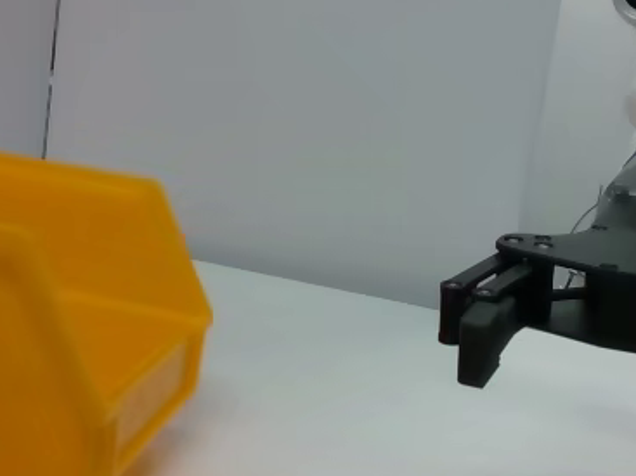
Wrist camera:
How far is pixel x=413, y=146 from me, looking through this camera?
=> 84.2 centimeters
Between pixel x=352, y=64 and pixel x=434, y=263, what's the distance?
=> 17.3 centimeters
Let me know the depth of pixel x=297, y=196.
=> 86.6 centimeters
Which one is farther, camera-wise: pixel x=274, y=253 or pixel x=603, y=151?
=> pixel x=603, y=151
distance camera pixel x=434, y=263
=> 85.6 centimeters
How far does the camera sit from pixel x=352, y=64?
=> 83.8 centimeters
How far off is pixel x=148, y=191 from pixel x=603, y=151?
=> 210.0 centimeters
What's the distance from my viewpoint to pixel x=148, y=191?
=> 48.8 centimeters
